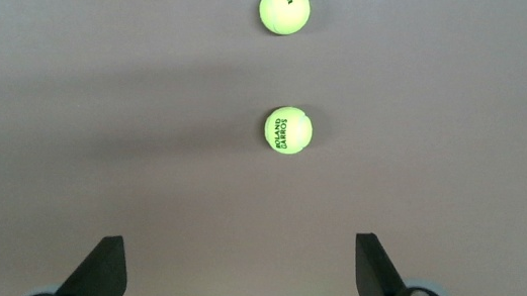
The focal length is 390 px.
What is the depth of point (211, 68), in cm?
58.5
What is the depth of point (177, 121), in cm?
60.2
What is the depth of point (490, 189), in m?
0.637
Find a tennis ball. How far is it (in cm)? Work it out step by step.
Position in the image: (285, 8)
Endpoints: (259, 10), (310, 10)
Apparent size = 310 − 259 = 51 px
Actual size ≈ 6.7 cm
Distance = focal length × actual size / apparent size = 390 × 6.7 / 51 = 51.2 cm
